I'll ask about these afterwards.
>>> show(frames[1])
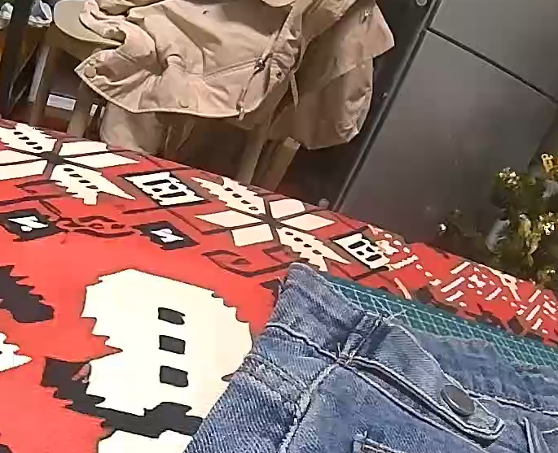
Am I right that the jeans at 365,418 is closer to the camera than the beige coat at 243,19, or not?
yes
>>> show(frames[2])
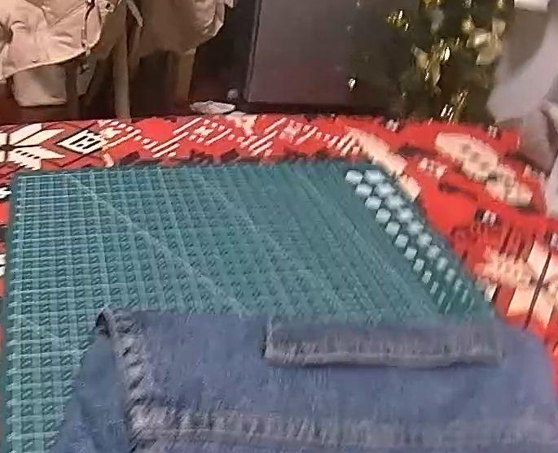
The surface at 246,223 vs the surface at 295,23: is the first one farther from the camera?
no
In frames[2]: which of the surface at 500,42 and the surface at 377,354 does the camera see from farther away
Probably the surface at 500,42.
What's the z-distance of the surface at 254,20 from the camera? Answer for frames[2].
The camera is 1.65 metres from the surface at 254,20.
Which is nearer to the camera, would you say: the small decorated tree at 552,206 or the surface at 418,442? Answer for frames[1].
The surface at 418,442 is closer to the camera.
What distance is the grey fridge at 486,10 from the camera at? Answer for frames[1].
1.46 metres, roughly.
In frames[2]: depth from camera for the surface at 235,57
Looks like 1.75 metres.
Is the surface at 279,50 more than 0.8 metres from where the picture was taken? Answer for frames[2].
yes
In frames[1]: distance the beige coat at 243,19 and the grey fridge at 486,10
Roughly 0.83 metres.
